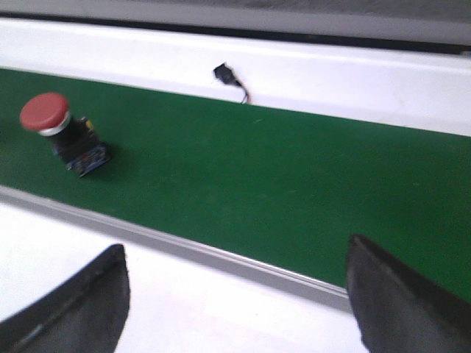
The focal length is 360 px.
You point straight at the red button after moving 14.8 cm left and 1.4 cm up.
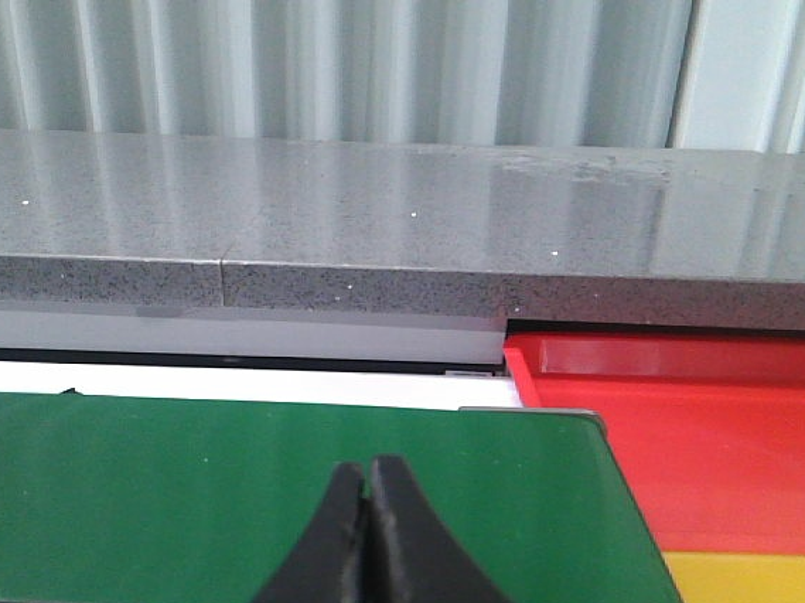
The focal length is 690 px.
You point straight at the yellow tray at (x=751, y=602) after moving 18.3 cm right and 17.3 cm down.
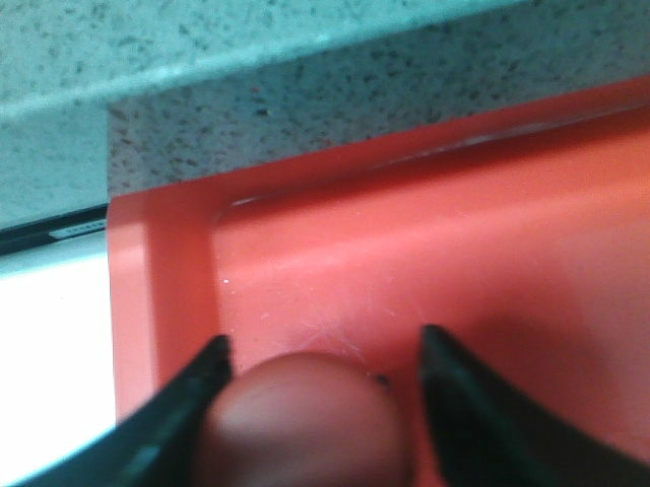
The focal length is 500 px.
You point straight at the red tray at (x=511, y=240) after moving 6.0 cm right and 0.9 cm up.
